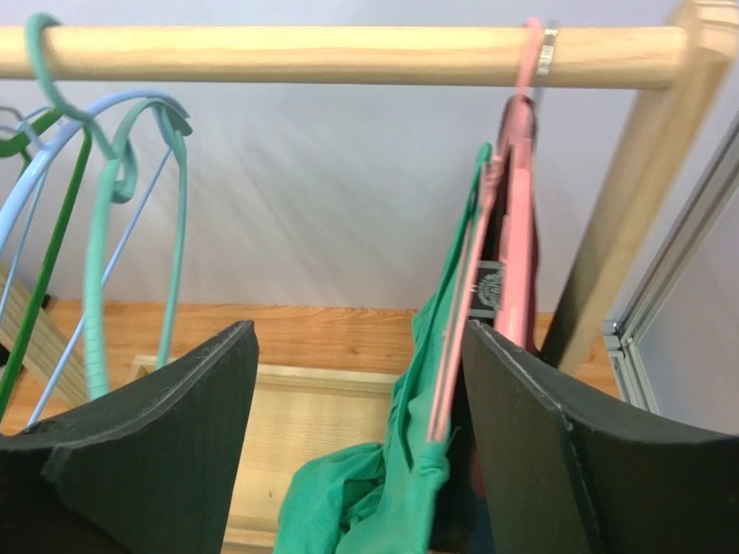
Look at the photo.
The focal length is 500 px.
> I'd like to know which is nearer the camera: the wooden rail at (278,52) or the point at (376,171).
The wooden rail at (278,52).
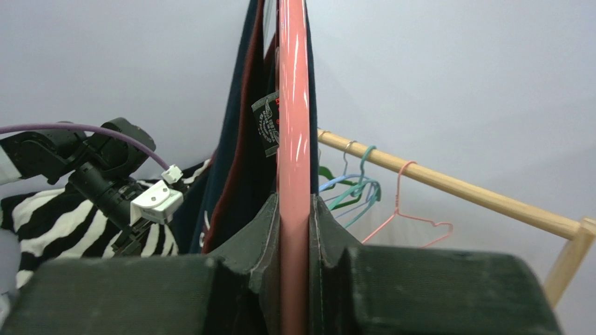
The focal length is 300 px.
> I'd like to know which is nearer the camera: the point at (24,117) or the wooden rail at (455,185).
The wooden rail at (455,185).
